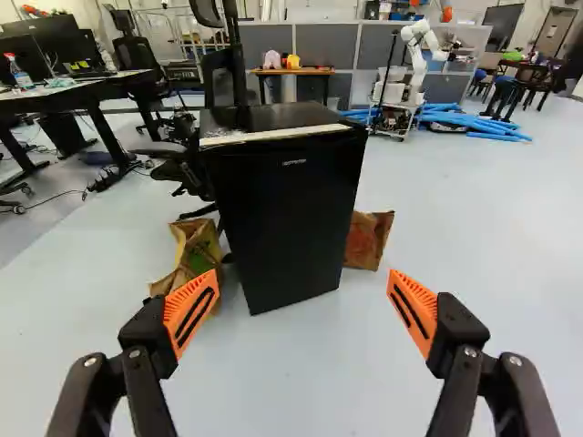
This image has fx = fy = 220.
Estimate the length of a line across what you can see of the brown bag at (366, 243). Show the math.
Actual size ~ 31.6 cm
Edges: (361, 267), (373, 212)
Apparent size = sqrt((373 - 361)**2 + (267 - 212)**2) = 56 px
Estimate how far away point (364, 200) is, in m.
1.754
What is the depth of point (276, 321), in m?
1.003
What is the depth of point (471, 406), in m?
0.082
